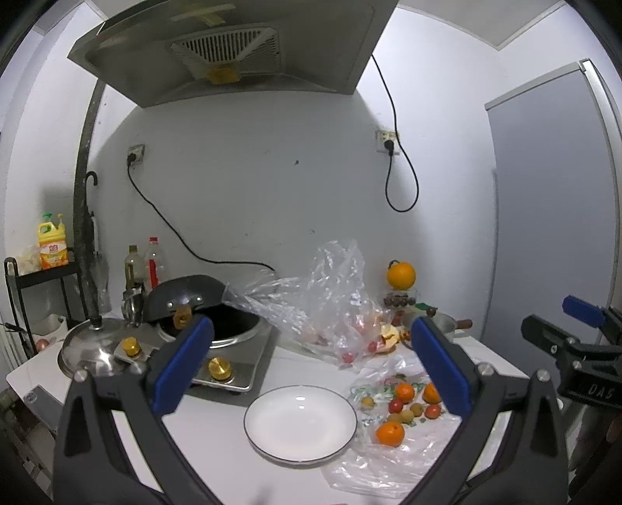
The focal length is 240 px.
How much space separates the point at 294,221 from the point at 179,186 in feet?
1.49

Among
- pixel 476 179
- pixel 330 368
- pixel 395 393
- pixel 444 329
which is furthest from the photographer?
pixel 476 179

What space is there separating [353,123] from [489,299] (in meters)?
0.99

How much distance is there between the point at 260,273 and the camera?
27.20 inches

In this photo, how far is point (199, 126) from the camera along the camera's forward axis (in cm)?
74.5

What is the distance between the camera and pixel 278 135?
0.77 m

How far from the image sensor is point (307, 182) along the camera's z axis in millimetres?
790

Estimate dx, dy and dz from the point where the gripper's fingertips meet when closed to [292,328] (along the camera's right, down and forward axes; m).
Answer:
(-0.041, 0.157, 0.431)

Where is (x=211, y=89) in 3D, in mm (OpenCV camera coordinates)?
(-380, -622, 710)

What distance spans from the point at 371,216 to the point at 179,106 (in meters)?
0.88

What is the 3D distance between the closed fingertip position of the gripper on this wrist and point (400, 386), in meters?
0.37

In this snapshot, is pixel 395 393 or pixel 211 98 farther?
pixel 211 98

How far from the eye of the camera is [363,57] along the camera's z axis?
0.51 meters

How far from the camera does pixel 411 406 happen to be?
1.076 ft

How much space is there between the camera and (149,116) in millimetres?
721

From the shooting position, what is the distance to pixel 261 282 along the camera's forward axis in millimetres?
664

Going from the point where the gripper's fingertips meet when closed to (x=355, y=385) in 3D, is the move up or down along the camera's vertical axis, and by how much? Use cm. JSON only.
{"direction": "down", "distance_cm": 21.9}

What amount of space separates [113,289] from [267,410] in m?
0.92

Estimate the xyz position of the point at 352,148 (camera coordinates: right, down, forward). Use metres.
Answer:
(0.154, -0.364, 0.786)

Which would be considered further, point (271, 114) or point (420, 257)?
point (420, 257)

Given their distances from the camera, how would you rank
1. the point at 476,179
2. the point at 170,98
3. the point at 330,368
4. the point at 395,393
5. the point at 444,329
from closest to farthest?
the point at 395,393 → the point at 330,368 → the point at 444,329 → the point at 170,98 → the point at 476,179

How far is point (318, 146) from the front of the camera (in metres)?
0.78

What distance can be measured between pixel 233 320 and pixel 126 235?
2.154 ft

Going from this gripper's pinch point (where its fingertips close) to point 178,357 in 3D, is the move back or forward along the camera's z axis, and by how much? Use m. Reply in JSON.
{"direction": "back", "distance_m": 0.055}

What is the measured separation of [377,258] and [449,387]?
78.5cm

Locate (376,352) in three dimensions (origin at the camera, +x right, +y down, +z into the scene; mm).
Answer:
(166, 254, 539)
